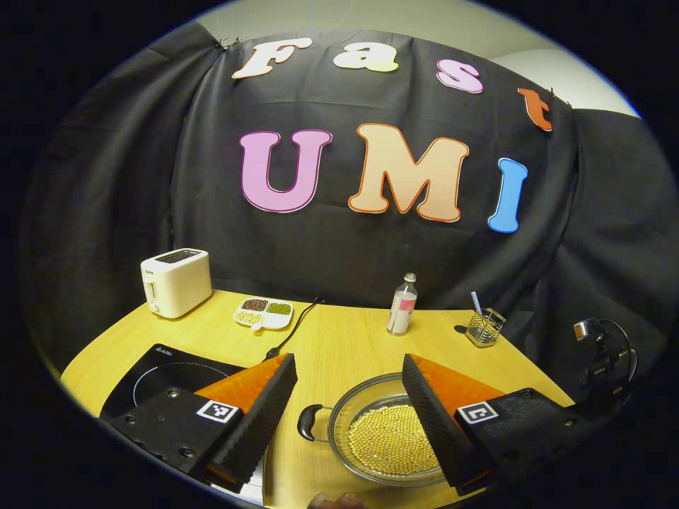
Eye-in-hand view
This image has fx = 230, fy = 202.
What's the camera depth reading for the bottle near x=402, y=305?
Judging by eye, the bottle near x=402, y=305 is 53.6 cm from the camera.

Quick one: the surface at x=211, y=333 or the pot near x=351, y=403, which is farther out from the camera?
Between the pot near x=351, y=403 and the surface at x=211, y=333, the object deeper in the scene is the surface at x=211, y=333.

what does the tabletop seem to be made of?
light wood, or something wood-look

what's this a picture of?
it's a fisheye view of a gripper over a kitchen-style tabletop, with a black curtain and colorful letters in the background.

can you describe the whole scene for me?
a two-fingered gripper reaches over a light wooden table set up with kitchen things, including a toaster, a cooktop, a bottle and a see-through pan of small yellow pieces. behind the table hangs a dark curtain with big colorful letters on it.

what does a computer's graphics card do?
it handles the work of drawing images and video for the screen.

